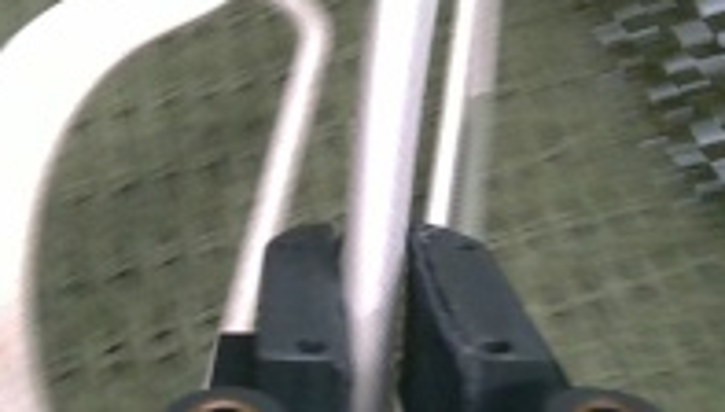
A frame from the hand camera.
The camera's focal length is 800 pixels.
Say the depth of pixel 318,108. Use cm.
25.1 centimetres
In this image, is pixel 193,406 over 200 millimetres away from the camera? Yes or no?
no
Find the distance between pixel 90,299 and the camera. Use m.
0.207 metres
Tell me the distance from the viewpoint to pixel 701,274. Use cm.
24.5 centimetres
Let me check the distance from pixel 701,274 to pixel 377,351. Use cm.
18.0 centimetres
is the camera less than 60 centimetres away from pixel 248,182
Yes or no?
yes
